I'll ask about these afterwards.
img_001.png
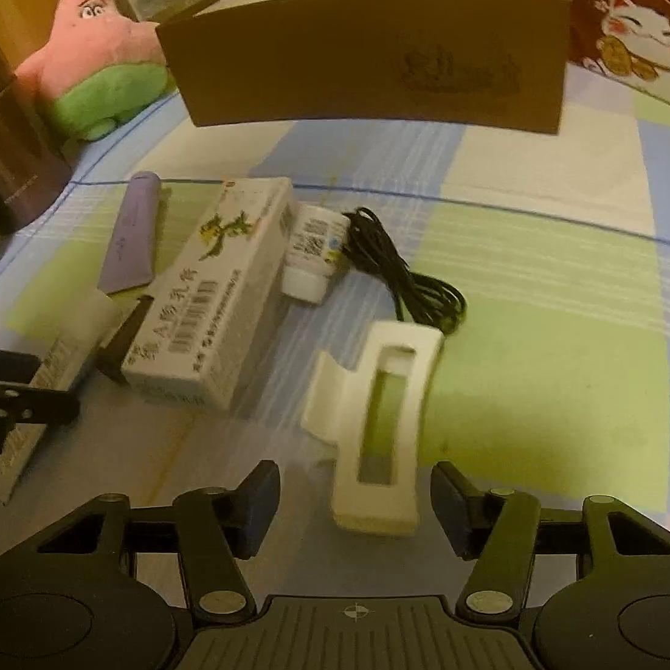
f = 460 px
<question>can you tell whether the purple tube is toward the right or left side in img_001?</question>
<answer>Left.</answer>
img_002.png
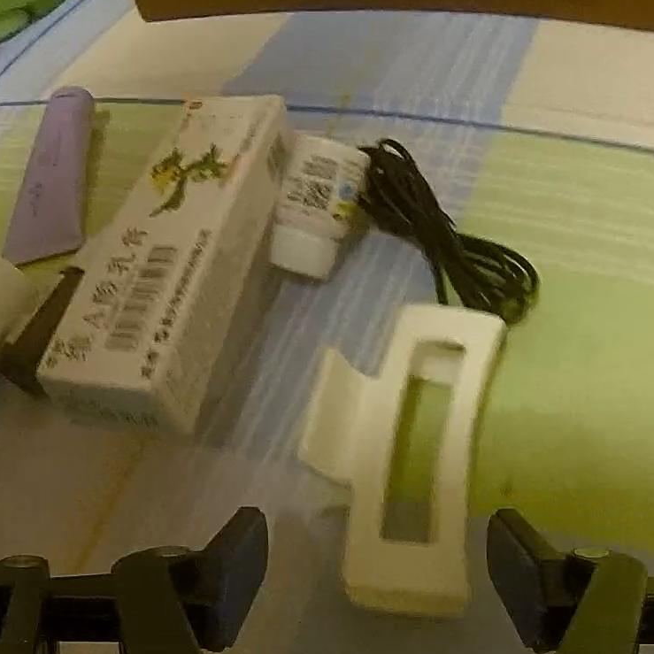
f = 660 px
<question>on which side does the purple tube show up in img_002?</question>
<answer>Left.</answer>
